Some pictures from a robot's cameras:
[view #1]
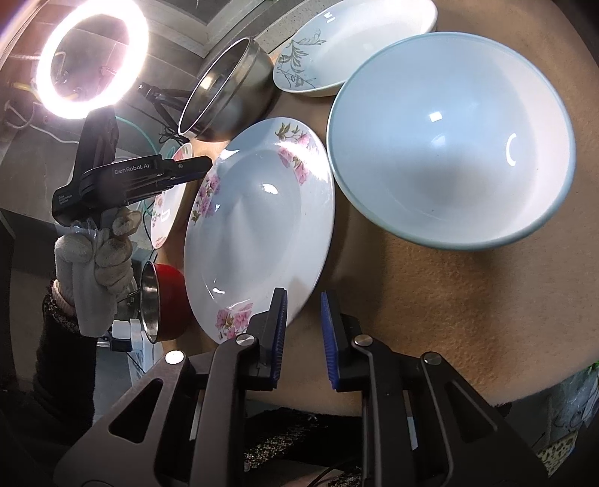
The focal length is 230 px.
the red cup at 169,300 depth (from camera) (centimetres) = 23.0
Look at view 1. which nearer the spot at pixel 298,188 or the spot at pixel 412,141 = spot at pixel 412,141
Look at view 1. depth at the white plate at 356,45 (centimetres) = 17.7
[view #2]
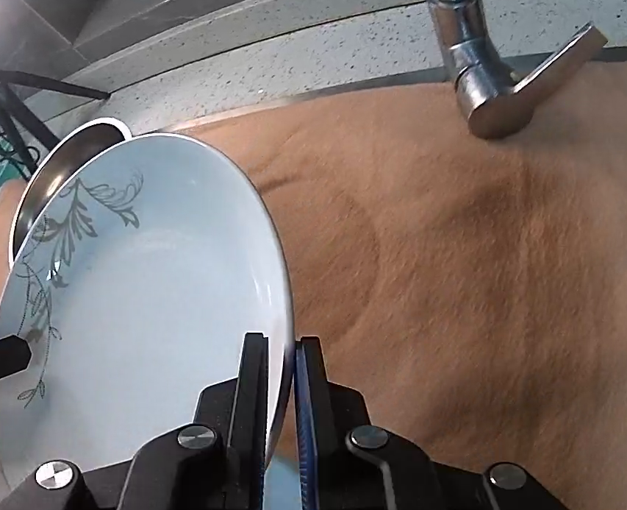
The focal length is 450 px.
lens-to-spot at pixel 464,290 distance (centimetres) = 23.9
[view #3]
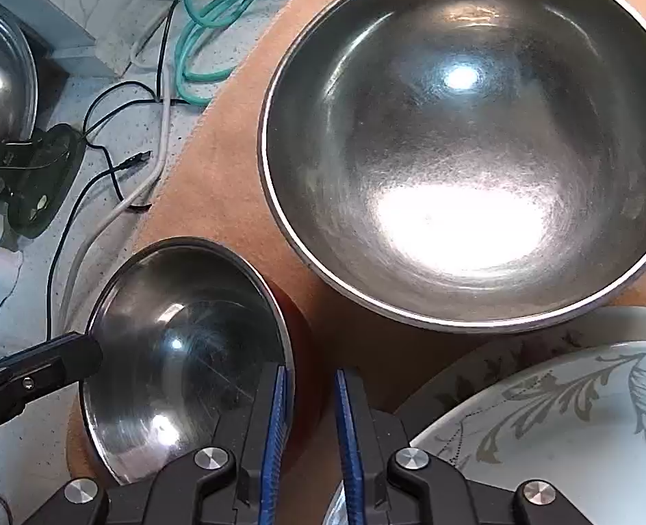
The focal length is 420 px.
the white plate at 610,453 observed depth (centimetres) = 10.3
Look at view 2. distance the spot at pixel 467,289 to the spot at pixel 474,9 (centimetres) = 16.4
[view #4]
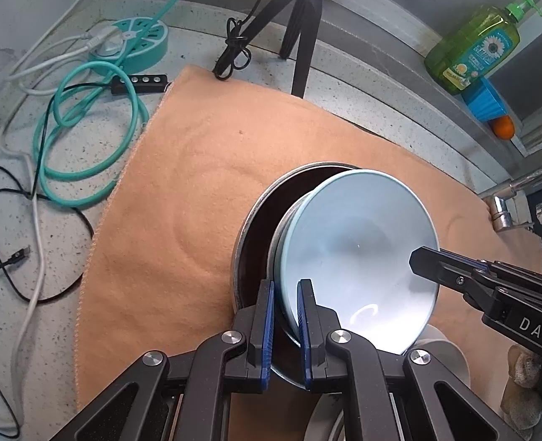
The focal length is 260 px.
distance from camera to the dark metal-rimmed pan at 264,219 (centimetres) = 13.8
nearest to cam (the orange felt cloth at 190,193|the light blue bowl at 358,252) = light blue bowl
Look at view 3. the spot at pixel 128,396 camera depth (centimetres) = 16.3
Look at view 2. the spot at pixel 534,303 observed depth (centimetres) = 22.1
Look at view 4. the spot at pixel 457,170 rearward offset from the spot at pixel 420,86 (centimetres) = 7.1
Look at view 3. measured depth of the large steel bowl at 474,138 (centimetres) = 13.8
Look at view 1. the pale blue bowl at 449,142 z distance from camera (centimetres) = 10.2
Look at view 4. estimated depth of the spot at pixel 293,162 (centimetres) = 24.0
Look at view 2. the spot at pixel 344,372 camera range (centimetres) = 25.0
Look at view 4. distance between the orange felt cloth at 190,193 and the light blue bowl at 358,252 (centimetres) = 13.4
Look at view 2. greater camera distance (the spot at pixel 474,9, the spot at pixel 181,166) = spot at pixel 474,9
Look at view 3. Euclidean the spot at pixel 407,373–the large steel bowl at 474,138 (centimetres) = 9.4
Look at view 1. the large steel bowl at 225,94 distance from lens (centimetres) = 18.4
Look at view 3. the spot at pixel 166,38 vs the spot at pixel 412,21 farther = spot at pixel 166,38
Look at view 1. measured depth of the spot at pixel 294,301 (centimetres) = 14.0
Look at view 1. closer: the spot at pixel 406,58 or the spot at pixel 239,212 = spot at pixel 406,58
